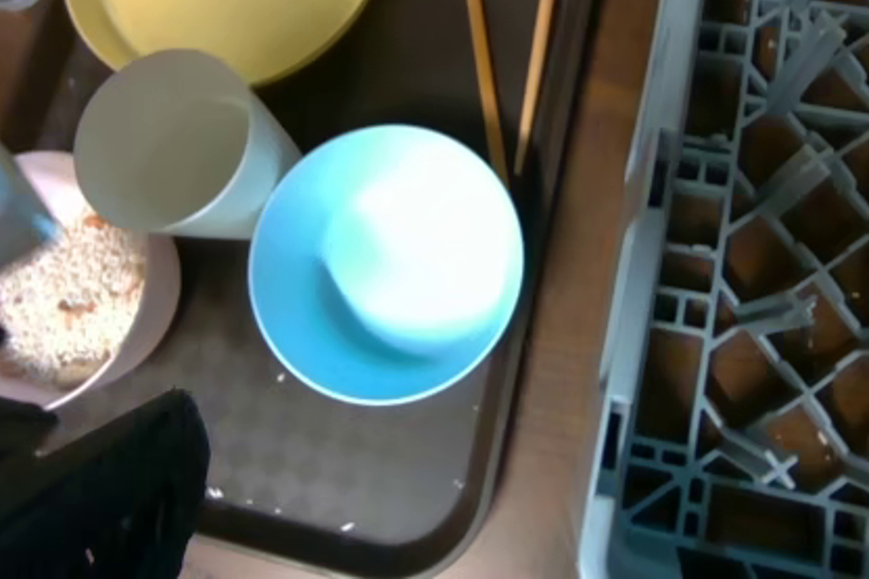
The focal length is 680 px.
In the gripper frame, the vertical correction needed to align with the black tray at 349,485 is 179 mm down.
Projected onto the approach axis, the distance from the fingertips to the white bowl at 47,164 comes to 219 mm.
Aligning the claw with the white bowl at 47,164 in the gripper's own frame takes 225 mm left and 44 mm down.
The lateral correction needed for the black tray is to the left.
